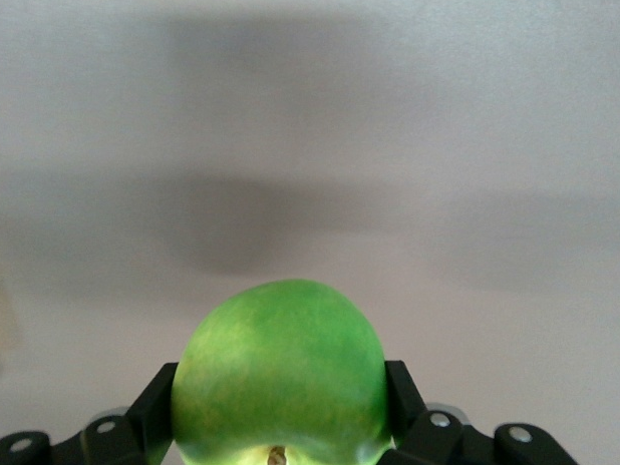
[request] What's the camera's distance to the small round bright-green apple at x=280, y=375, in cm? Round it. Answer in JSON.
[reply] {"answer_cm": 12}
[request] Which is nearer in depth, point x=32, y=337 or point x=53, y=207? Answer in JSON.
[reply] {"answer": "point x=53, y=207"}
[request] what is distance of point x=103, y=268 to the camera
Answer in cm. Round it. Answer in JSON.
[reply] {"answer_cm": 34}
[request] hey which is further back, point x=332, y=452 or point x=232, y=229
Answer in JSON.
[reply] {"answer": "point x=232, y=229"}
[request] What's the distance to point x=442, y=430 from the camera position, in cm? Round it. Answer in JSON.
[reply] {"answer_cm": 10}
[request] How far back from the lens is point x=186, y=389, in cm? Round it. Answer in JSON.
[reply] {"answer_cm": 13}
